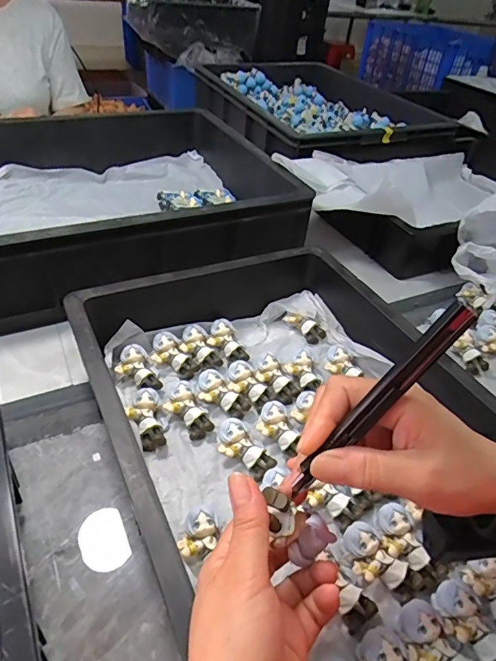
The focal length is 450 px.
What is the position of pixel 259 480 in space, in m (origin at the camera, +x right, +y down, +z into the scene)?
(0.011, 0.137, 0.412)

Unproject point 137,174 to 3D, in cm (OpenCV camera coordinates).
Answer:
(-21.8, -30.8, 88.9)

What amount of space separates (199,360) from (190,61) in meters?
1.888

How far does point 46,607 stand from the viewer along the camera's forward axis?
329 millimetres

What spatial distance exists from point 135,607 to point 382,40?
8.217ft

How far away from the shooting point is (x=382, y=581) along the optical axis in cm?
35.6

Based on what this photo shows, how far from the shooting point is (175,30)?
6.276ft

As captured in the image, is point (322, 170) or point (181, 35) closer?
point (322, 170)

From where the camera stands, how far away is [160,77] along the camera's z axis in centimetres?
215.9

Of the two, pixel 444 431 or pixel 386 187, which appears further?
pixel 386 187

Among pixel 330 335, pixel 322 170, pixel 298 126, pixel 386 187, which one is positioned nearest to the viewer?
pixel 330 335

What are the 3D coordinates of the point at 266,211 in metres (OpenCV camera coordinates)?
(0.025, -0.163, 0.617)

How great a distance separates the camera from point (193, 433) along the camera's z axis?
17.49 inches

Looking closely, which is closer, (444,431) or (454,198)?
(444,431)

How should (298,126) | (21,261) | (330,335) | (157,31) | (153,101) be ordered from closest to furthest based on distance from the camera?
(21,261) < (330,335) < (298,126) < (157,31) < (153,101)

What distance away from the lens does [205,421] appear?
1.479 ft

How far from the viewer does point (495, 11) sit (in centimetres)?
222.9

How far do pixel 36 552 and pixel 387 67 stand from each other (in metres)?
2.433

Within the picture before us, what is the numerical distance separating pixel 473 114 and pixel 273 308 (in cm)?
71.1

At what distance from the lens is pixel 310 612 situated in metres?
0.256

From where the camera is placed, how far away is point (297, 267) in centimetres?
59.3

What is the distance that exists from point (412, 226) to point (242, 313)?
0.282 m

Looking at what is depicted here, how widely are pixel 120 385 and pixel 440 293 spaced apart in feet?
1.620
